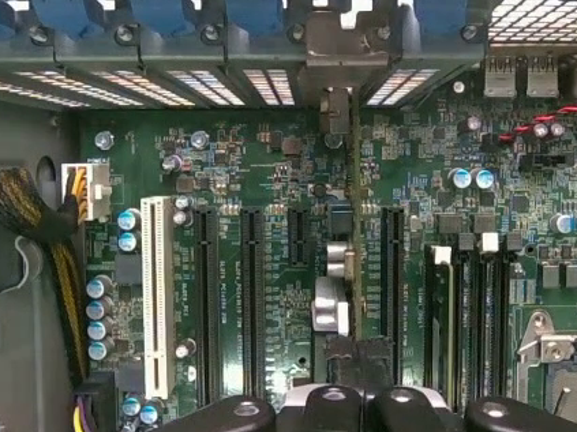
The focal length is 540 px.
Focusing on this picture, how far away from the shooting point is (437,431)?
3.73 inches

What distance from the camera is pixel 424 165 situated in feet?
0.763

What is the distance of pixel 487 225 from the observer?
0.747 ft

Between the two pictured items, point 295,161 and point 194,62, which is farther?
point 295,161

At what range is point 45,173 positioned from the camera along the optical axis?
224mm

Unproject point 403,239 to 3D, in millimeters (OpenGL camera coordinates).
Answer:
(49, -10, -227)

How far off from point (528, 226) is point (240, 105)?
137mm

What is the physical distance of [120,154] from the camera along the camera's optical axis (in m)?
0.238

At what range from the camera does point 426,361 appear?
23.8 cm

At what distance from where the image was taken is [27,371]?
21.3 centimetres

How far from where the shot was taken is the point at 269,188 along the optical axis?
0.237 m

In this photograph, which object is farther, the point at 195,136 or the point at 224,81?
the point at 195,136

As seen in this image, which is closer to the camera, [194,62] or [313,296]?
[194,62]

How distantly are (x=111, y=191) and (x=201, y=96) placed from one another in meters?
0.066

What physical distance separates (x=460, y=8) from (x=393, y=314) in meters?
0.153

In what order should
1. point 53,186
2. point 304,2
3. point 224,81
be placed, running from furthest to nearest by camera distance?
point 53,186 → point 224,81 → point 304,2

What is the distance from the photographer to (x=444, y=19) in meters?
0.114

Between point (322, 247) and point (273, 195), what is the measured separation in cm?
3.1

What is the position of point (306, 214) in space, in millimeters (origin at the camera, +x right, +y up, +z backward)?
(8, 1, -230)

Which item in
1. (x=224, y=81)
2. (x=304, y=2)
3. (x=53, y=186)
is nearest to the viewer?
(x=304, y=2)

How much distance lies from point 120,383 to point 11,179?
0.361ft

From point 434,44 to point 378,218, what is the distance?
12.0 cm

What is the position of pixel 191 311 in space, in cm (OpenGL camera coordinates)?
(-4.2, -4.2, -24.2)
